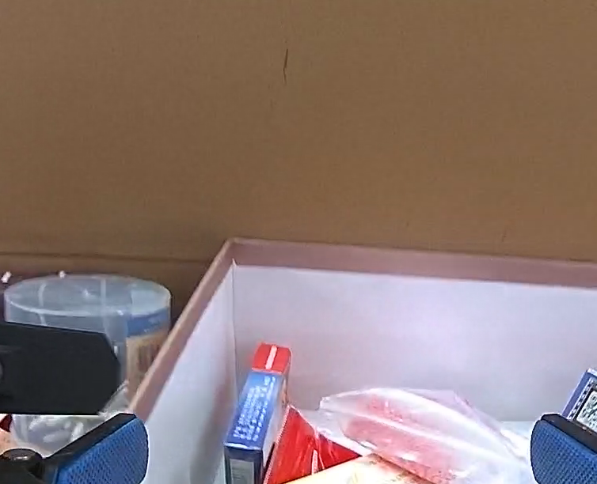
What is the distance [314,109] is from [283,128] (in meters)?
0.020

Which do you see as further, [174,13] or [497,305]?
[497,305]

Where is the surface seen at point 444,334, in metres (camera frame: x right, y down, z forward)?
(0.088, 0.056, 0.349)

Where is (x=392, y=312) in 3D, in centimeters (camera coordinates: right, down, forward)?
(5.6, 4.2, 34.7)

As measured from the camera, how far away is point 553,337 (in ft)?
1.122

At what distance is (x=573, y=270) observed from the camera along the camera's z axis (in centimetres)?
32.8

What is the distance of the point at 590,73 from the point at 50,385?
299 millimetres

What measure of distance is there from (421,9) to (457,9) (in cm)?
1.9

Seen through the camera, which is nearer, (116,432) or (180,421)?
(116,432)

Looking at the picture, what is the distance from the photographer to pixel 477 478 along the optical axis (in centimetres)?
22.5

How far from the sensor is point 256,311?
1.152ft

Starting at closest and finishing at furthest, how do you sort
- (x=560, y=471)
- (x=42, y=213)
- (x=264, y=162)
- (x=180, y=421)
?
(x=560, y=471)
(x=180, y=421)
(x=264, y=162)
(x=42, y=213)

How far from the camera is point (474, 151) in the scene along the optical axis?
313 mm

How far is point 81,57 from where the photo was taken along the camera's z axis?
318 millimetres

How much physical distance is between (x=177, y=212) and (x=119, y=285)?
0.057 meters

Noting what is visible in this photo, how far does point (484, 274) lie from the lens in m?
0.335

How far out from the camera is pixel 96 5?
0.306m

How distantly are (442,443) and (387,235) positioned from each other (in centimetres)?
13.1

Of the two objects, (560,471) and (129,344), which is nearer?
(560,471)

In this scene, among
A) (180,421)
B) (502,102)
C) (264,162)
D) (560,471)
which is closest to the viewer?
(560,471)

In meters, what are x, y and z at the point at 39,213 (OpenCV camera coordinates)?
(-0.168, -0.020, 0.357)

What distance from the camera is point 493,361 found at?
0.352 meters

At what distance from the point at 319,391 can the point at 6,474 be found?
0.985 ft
